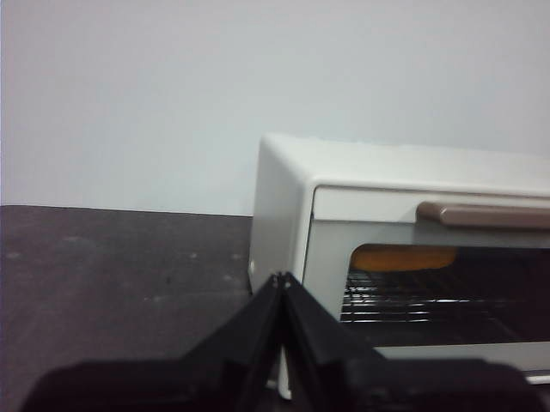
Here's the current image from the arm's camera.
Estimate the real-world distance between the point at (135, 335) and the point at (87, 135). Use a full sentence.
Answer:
The actual distance between the point at (135, 335) and the point at (87, 135) is close to 43.7 cm.
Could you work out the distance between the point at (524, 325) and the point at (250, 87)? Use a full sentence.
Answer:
The straight-line distance between the point at (524, 325) and the point at (250, 87) is 55.2 cm.
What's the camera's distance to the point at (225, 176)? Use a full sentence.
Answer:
The point at (225, 176) sits 75.1 cm from the camera.
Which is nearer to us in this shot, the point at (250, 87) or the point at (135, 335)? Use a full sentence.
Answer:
Between the point at (250, 87) and the point at (135, 335), the one closer to the camera is the point at (135, 335).
